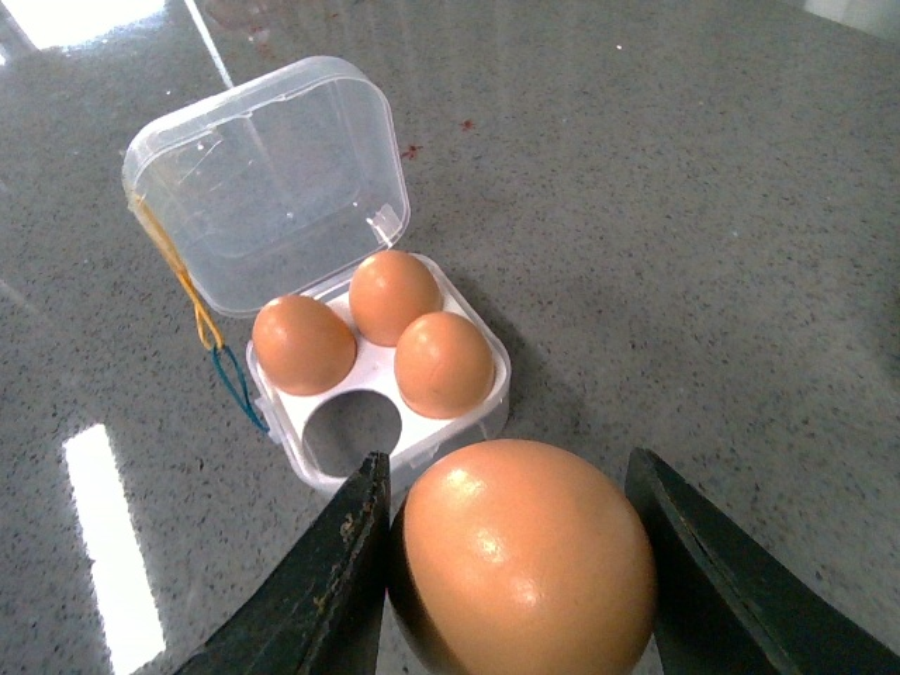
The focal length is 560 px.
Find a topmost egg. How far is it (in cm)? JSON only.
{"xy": [395, 288], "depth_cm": 24.6}
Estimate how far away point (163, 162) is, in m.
0.198
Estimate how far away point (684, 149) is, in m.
0.358
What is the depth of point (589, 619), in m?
0.072
